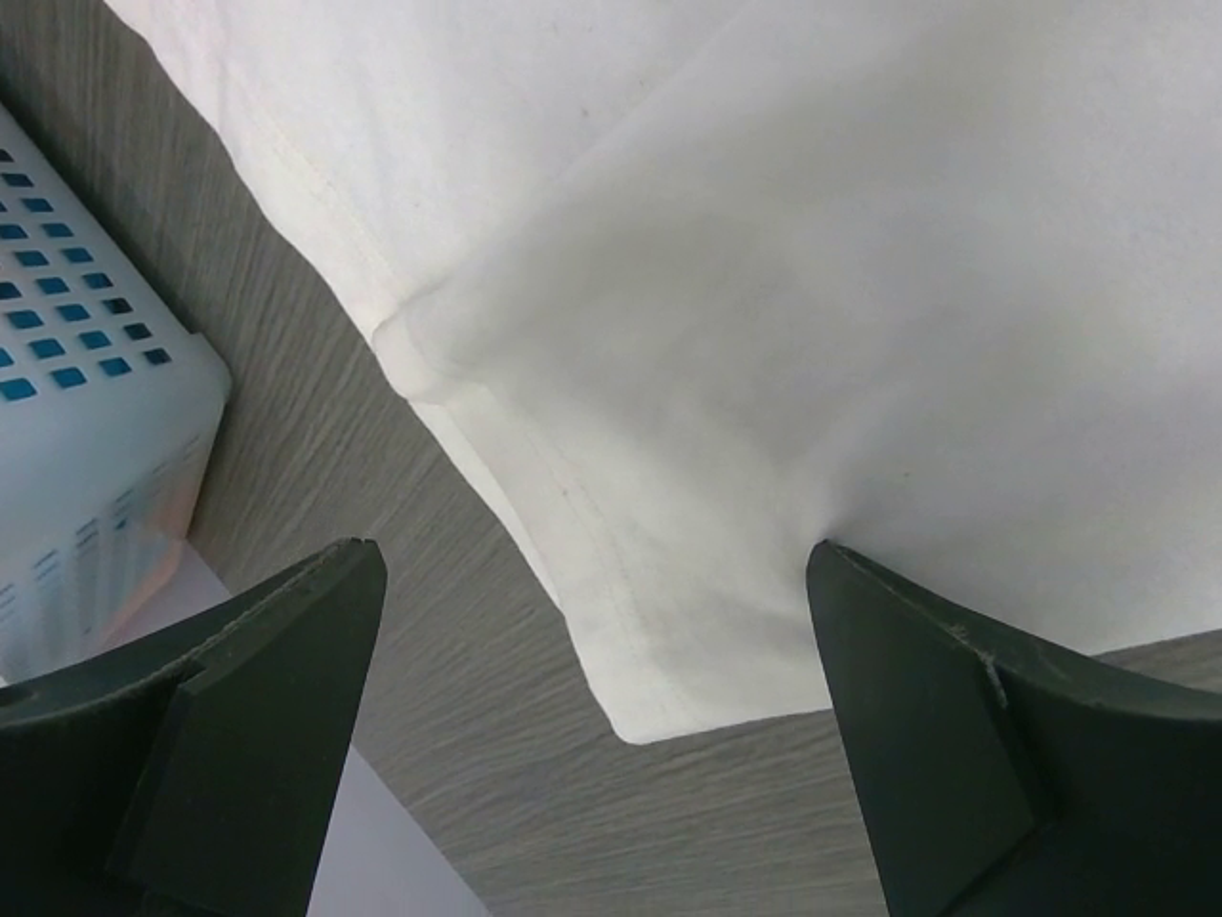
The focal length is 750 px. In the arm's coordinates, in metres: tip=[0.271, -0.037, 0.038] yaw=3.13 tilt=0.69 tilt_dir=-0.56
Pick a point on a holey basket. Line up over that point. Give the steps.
Holey basket: pixel (111, 396)
Where the gripper would land: (646, 511)
Gap right in the picture ≈ -0.166 m
Gap up in the picture ≈ -0.006 m (measured in the arm's xy plane; from this camera angle, the point appears above the landing spot)
Picture right, in the arm's axes = (cos(yaw), sin(yaw)) = (cos(3.13), sin(3.13)) = (-1.000, 0.012)
Picture up, in the arm's axes = (-sin(yaw), cos(yaw)) = (-0.012, -1.000)
Move = gap right × picture right + gap up × picture up = -0.166 × (-1.000, 0.012) + (-0.006) × (-0.012, -1.000) = (0.166, 0.004) m
New position = tip + move = (0.271, -0.037) + (0.166, 0.004) = (0.437, -0.033) m
Distance to move = √(0.166² + 0.004²) = 0.166 m
Lined up before moving (within 0.02 m)? 0.166 ≥ 0.02, so no
